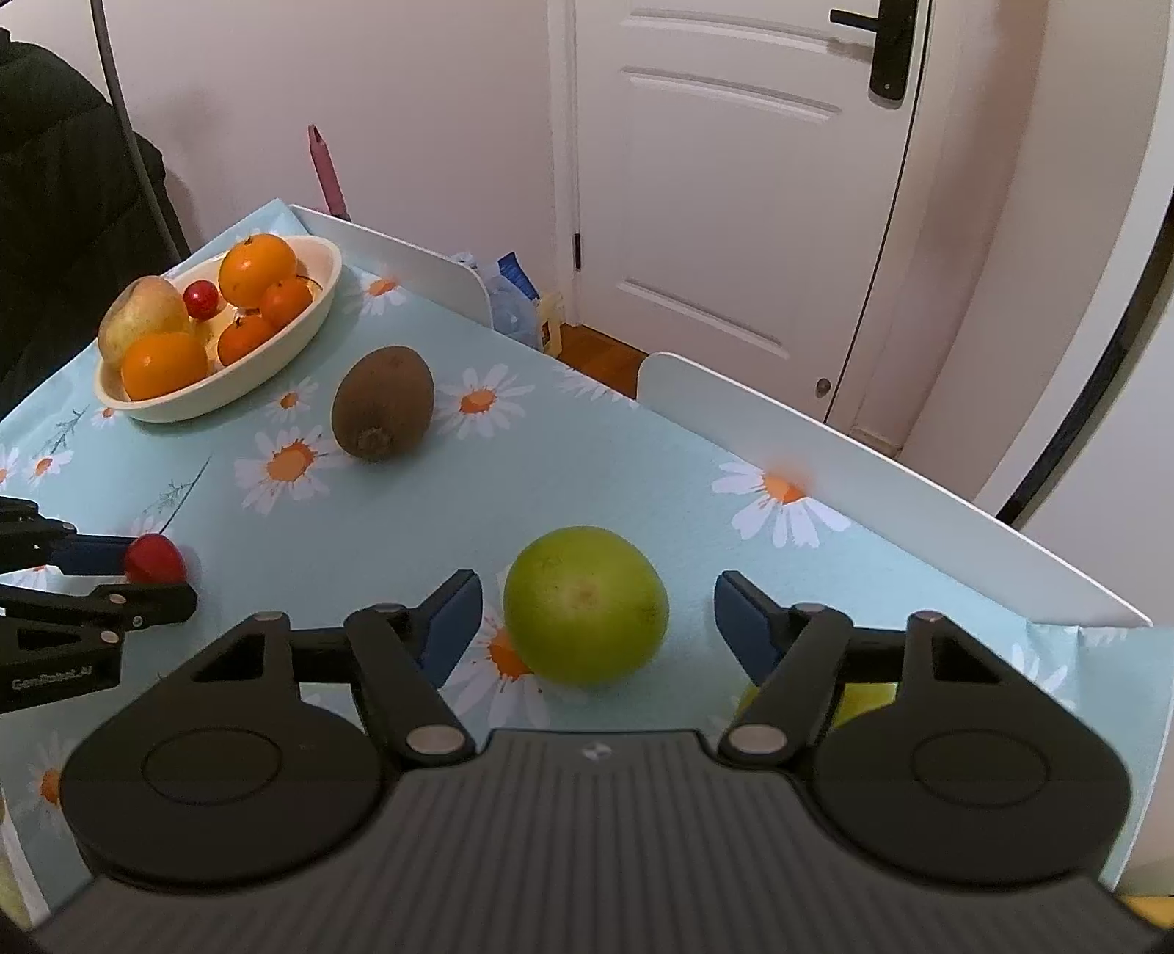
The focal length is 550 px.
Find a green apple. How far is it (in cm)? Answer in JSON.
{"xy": [585, 601], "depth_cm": 15.0}
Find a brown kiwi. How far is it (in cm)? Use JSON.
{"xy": [381, 415], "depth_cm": 22.7}
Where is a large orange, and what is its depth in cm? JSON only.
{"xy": [263, 260], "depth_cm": 31.1}
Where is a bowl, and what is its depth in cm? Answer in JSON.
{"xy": [320, 260], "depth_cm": 34.3}
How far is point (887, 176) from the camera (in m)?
0.792
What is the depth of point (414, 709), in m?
0.063
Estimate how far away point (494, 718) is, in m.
0.167
